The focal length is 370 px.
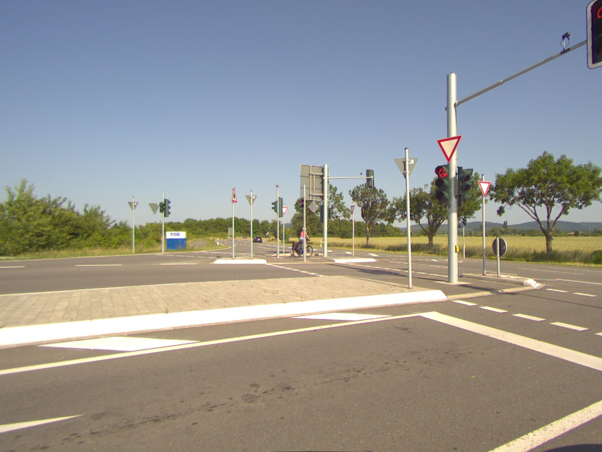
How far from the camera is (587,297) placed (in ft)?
27.2

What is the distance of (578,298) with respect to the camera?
8112 millimetres

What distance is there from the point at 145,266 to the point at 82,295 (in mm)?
6548

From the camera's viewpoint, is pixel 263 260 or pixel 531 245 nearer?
pixel 263 260

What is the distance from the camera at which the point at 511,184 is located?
33535 mm

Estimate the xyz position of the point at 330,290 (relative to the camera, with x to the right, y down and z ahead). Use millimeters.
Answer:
(625, 1323, 7855)

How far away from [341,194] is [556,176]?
147 feet

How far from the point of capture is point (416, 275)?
12.1 metres

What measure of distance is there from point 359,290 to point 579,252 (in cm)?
3132

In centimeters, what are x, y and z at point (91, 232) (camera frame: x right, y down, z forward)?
(-1971, 58, 3581)

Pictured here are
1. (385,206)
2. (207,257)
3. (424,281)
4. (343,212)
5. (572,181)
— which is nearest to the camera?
(424,281)

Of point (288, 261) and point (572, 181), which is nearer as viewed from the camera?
point (288, 261)

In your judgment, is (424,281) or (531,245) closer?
(424,281)

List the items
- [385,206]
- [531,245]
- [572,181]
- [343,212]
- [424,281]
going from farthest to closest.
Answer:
1. [343,212]
2. [385,206]
3. [531,245]
4. [572,181]
5. [424,281]

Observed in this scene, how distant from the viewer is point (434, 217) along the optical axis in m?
44.9

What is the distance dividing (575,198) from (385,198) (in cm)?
2675

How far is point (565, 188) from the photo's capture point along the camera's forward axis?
3428 cm

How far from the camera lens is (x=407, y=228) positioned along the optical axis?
8883 mm

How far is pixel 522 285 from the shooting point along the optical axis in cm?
1016

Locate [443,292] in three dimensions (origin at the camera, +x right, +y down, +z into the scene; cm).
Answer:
(325, 147, 832)

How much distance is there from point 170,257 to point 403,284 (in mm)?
12167

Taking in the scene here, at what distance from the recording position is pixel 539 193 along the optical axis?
1429 inches

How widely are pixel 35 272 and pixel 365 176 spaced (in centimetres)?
2107
